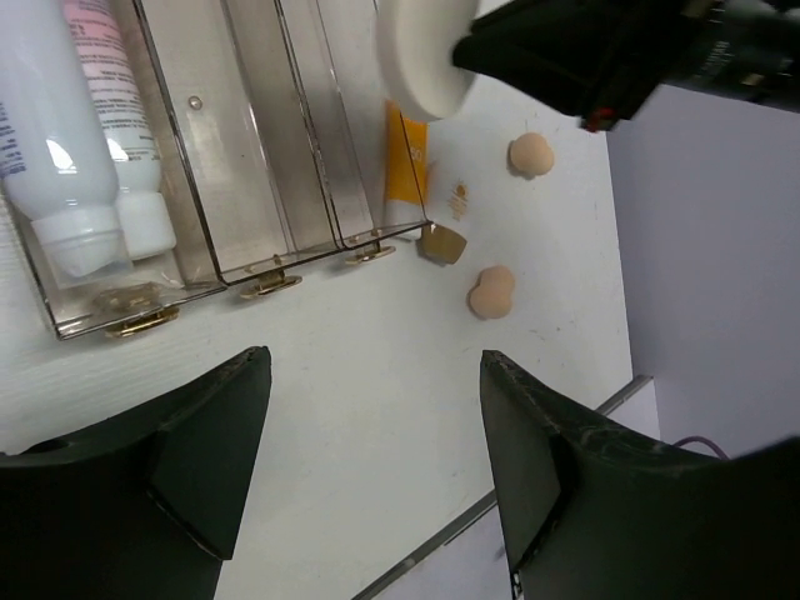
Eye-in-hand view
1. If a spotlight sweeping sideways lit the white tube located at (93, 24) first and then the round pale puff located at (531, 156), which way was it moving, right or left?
right
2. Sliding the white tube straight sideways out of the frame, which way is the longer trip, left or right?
right
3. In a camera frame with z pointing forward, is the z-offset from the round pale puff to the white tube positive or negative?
negative
